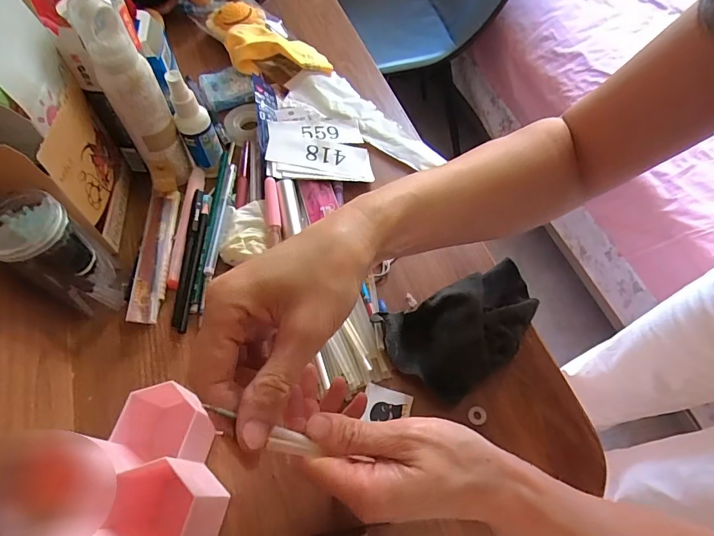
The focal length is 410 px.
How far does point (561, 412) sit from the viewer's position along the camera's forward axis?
0.329 meters

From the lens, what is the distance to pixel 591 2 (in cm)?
116.1

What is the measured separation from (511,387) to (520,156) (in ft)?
0.607

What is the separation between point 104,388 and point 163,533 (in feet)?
0.431

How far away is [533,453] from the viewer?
1.039 feet

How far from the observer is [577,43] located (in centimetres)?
110.7

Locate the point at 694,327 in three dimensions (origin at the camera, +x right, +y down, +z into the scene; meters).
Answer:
(0.442, 0.078, 0.535)

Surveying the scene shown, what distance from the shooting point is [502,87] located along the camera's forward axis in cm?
139.7

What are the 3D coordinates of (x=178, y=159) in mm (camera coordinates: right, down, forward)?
(-190, -115, 439)

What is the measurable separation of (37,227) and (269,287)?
0.738ft

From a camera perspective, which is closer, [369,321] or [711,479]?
[369,321]

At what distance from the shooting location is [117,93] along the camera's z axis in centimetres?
35.3

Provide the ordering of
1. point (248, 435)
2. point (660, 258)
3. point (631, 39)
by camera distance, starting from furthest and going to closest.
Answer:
point (631, 39)
point (660, 258)
point (248, 435)

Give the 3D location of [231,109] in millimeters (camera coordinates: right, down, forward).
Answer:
(-156, -197, 515)

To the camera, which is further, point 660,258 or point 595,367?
point 660,258

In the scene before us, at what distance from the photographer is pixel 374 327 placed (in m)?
0.355

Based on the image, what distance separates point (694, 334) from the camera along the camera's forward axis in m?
0.537

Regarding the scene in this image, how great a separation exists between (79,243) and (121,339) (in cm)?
9.4

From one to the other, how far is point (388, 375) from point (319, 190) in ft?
0.680

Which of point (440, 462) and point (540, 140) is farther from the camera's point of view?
point (540, 140)

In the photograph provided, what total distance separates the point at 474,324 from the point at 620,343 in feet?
1.501

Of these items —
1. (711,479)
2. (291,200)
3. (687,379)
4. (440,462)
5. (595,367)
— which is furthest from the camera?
(595,367)

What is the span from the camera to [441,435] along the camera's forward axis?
223mm
